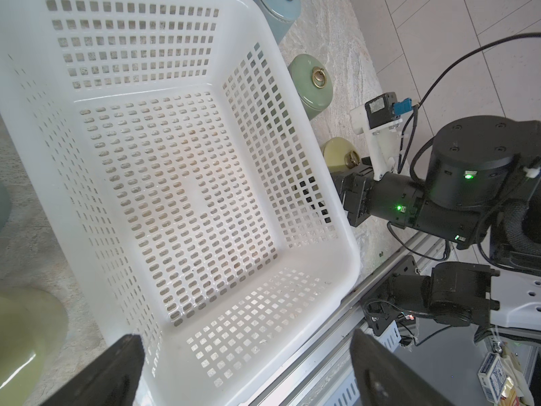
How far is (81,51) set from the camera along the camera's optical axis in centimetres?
19.9

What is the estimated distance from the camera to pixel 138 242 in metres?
0.24

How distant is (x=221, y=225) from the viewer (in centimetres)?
30.5

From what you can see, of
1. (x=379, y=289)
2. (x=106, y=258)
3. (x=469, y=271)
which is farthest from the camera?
(x=379, y=289)

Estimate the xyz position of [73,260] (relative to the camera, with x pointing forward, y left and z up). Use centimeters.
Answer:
(13.6, 13.0, -3.5)

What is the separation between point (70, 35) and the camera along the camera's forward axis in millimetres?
184

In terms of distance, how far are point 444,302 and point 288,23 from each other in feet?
1.53

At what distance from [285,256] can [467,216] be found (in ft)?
0.70

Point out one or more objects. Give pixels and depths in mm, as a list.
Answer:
- yellow canister (337,153): 357 mm

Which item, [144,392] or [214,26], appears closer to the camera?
[144,392]

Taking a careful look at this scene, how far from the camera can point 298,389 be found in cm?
32.3

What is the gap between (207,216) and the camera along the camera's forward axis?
292 millimetres

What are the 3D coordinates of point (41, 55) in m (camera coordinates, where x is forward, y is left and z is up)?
(0.177, 0.194, 0.117)

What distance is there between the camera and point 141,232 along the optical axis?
0.25 meters

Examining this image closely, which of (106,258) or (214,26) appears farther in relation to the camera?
(214,26)

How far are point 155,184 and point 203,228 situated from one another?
3.04 inches

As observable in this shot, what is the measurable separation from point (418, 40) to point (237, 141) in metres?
0.61

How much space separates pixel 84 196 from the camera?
0.580 ft
